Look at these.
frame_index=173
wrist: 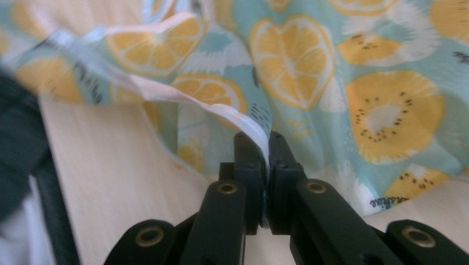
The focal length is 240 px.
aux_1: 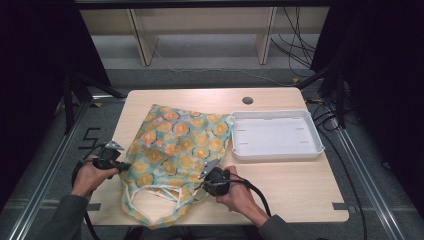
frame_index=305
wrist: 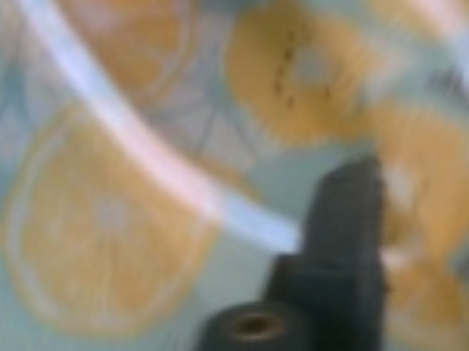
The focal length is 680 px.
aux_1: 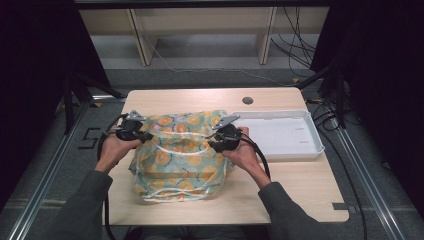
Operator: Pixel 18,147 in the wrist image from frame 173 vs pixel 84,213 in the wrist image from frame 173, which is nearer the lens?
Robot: Pixel 84,213 in the wrist image from frame 173.
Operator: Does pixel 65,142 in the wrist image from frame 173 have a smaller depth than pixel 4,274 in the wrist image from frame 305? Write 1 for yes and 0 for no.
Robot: 1
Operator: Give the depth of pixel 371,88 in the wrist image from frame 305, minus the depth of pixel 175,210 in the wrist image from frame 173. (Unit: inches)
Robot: 2 inches.
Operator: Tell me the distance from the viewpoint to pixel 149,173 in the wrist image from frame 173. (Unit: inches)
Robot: 5 inches.
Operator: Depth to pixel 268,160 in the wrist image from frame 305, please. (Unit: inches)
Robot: 7 inches.
